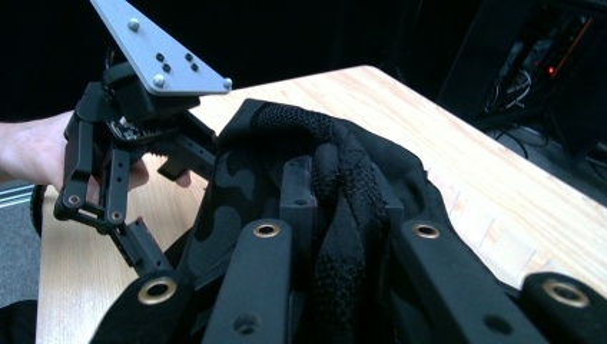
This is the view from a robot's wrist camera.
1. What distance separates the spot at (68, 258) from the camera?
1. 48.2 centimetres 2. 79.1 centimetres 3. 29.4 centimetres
3
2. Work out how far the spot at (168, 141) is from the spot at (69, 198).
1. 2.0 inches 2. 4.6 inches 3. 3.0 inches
3
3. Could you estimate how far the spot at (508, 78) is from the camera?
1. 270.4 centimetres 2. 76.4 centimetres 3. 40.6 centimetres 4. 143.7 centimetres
4
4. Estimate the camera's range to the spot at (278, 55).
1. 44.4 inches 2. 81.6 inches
1
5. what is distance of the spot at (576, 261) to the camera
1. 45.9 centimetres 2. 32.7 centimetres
2
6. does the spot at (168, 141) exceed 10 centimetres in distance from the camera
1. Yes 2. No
1
